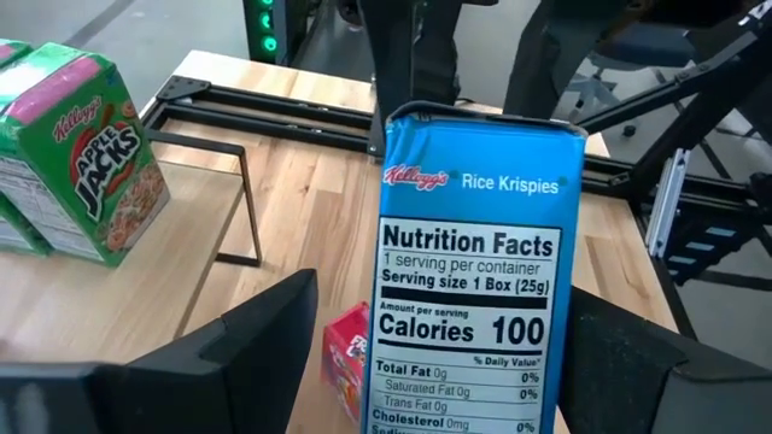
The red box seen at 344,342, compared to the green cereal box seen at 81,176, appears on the right side in the image.
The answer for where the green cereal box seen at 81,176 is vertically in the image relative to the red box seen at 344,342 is up.
